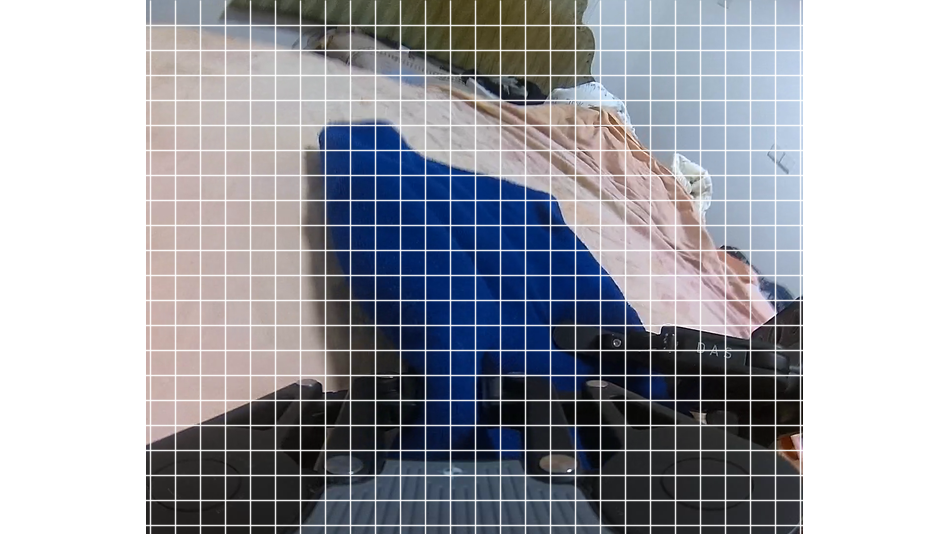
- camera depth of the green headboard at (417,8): 118 cm
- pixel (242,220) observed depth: 18 cm
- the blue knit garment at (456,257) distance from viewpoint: 17 cm
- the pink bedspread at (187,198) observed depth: 16 cm
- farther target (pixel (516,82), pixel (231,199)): pixel (516,82)
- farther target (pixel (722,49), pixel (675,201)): pixel (722,49)
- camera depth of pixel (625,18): 172 cm
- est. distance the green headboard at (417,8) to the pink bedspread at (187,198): 142 cm
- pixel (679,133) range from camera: 193 cm
